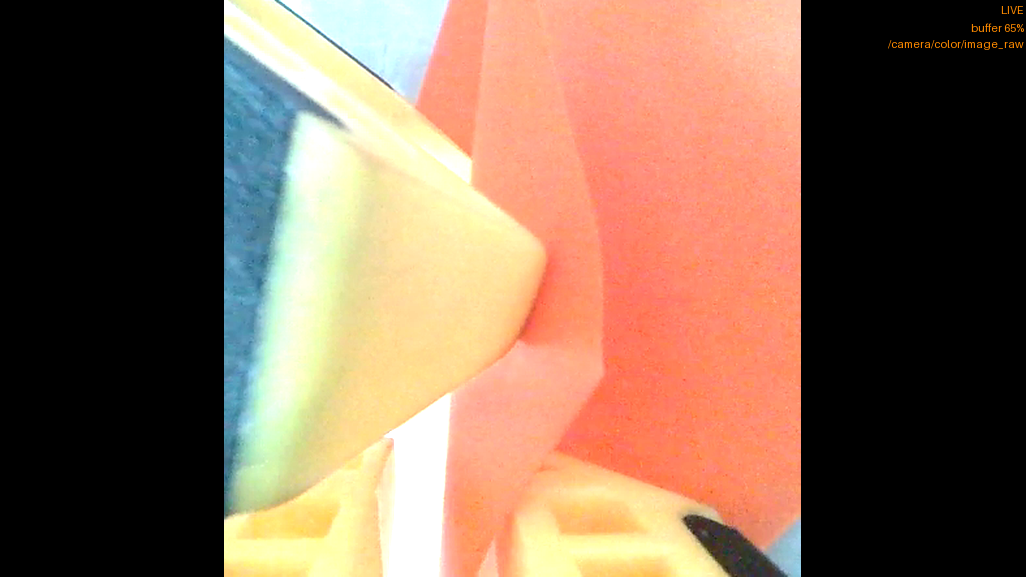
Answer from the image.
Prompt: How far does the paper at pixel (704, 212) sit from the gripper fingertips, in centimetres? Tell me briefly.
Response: About 6.1 centimeters straight-line.

